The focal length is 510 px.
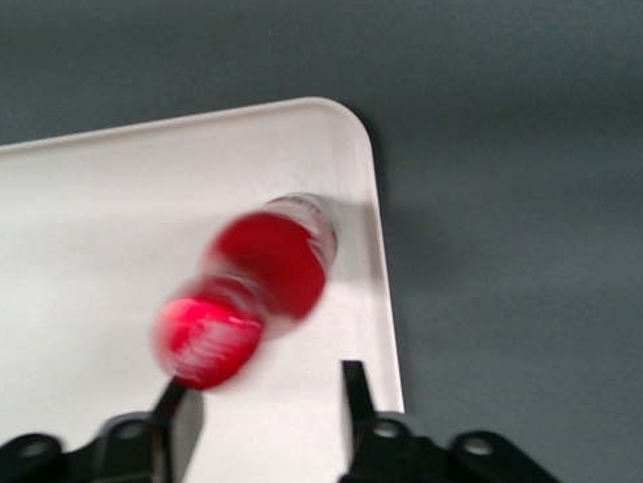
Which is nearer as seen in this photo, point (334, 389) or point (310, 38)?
point (310, 38)

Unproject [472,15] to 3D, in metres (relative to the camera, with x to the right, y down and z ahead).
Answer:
(0.085, -0.128, 0.284)

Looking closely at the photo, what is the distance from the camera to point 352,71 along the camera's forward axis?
291 millimetres

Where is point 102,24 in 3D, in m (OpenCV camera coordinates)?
(-0.132, -0.130, 0.290)

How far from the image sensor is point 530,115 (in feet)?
0.962

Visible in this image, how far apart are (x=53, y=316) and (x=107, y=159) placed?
110 millimetres

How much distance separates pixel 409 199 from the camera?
0.304 metres

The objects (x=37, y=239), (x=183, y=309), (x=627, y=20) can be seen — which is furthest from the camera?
(x=37, y=239)

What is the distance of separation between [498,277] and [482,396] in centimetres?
7.6

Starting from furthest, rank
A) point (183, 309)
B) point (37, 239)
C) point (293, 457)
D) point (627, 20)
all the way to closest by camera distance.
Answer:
point (293, 457) → point (37, 239) → point (627, 20) → point (183, 309)

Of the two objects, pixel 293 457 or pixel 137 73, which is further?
pixel 293 457

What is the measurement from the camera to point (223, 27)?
288 mm

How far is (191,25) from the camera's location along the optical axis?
0.947 ft

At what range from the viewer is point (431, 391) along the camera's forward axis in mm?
327

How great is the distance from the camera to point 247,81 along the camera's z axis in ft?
0.964

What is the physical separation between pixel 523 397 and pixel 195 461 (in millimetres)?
214

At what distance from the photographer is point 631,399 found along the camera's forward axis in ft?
1.062

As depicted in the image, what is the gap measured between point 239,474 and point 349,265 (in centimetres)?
15.9

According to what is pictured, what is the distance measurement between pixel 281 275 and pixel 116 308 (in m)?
0.190

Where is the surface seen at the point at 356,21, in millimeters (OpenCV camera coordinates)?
(20, -126, 286)

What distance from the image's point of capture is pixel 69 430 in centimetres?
33.9

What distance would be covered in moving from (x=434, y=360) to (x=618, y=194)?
146 mm
